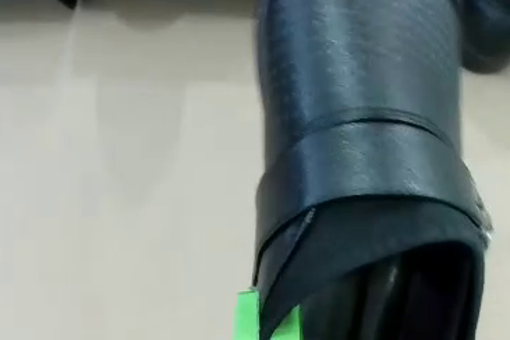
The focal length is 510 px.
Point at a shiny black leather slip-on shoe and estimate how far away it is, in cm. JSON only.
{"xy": [372, 220], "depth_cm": 11.9}
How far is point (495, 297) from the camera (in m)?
0.382
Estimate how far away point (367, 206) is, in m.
0.119
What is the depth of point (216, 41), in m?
0.446
